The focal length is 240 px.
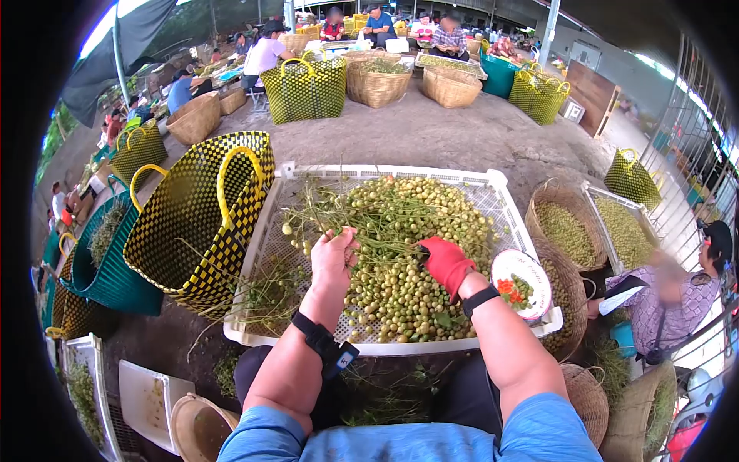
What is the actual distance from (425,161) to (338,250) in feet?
3.986

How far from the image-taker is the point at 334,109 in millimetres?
1623

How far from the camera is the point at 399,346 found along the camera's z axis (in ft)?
1.459

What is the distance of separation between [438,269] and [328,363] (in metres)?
0.251

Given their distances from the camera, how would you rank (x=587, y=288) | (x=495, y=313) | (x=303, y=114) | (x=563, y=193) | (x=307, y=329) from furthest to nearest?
(x=303, y=114)
(x=563, y=193)
(x=587, y=288)
(x=495, y=313)
(x=307, y=329)

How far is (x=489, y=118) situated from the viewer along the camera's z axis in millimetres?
2020

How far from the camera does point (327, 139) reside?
1.517 meters

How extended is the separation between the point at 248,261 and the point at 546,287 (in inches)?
30.70

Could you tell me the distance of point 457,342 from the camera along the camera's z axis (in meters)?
0.470

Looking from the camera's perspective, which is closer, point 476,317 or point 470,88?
point 476,317

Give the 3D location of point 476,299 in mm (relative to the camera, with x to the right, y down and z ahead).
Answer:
(139, 98, 372)

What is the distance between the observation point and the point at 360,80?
1590mm

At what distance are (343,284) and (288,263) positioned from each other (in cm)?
29.2

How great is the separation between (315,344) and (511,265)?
53.1 cm

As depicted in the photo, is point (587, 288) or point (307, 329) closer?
point (307, 329)

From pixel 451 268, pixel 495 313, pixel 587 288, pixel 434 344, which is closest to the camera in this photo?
pixel 495 313

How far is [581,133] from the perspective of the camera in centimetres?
206.5

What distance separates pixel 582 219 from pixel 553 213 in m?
0.261

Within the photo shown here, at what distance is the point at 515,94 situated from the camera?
2.039 m

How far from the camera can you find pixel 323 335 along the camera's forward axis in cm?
30.3

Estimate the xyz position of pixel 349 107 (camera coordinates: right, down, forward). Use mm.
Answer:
(-391, -1194, 1848)

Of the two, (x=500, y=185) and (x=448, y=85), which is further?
(x=448, y=85)

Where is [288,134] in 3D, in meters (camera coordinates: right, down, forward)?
(-0.840, -0.845, 1.613)
